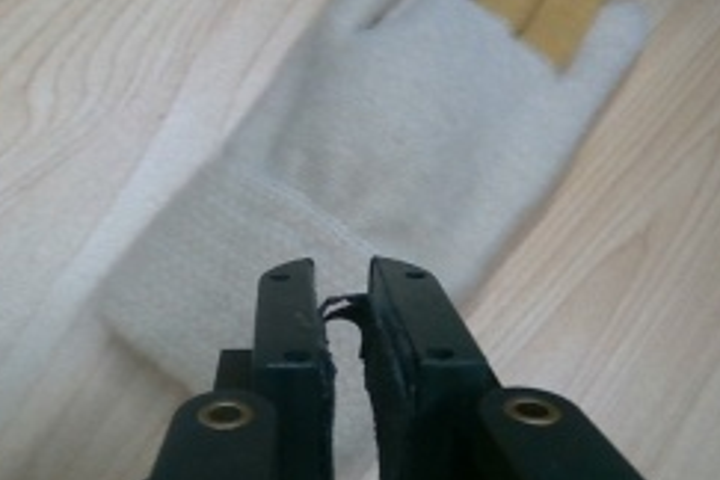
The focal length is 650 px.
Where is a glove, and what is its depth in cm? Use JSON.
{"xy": [398, 152], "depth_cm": 19.0}
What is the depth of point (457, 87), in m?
0.199
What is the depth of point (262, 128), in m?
0.186
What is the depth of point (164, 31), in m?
0.192
